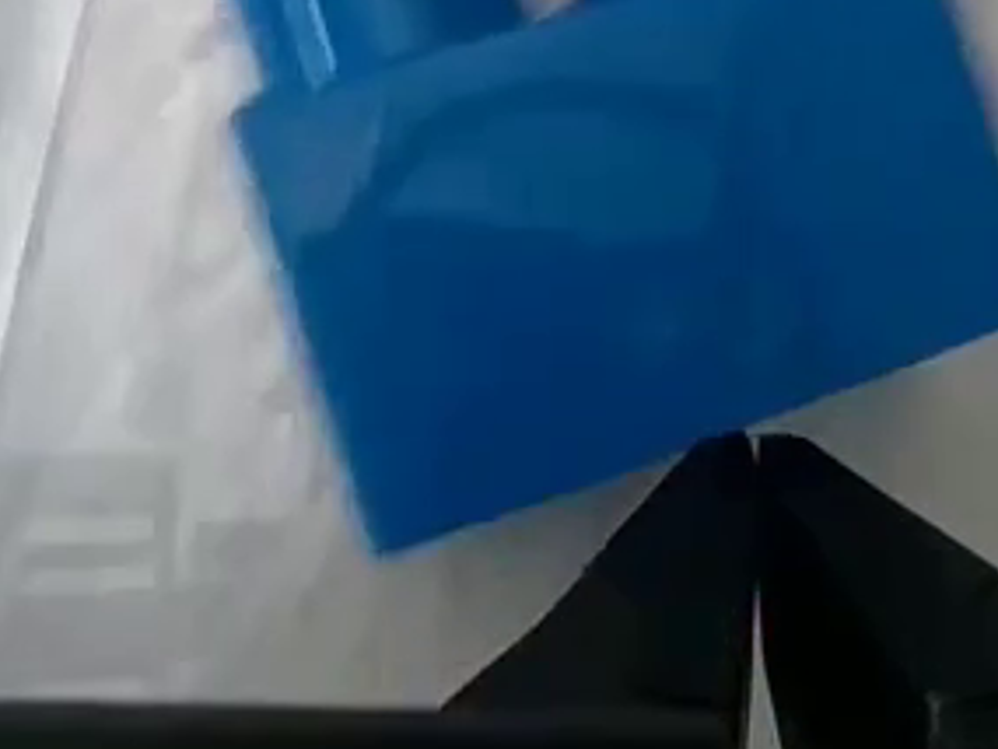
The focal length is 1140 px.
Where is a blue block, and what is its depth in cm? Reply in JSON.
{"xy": [642, 208], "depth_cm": 8.6}
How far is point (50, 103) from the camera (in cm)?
11.6
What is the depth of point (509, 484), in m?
0.084
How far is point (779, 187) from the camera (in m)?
0.088
